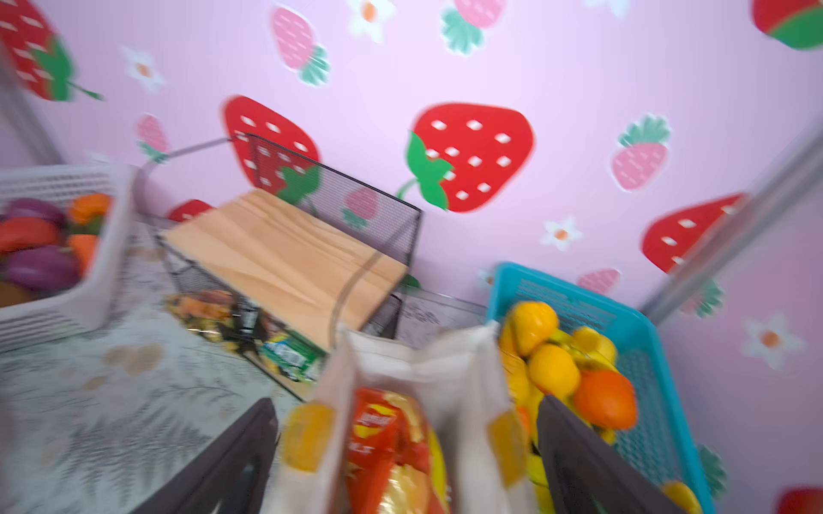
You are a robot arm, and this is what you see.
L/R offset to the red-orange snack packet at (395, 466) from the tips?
7 mm left
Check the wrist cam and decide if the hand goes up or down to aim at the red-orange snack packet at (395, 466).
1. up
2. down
2
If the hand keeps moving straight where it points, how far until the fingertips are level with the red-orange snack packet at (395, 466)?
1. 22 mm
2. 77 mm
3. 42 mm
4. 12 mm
2
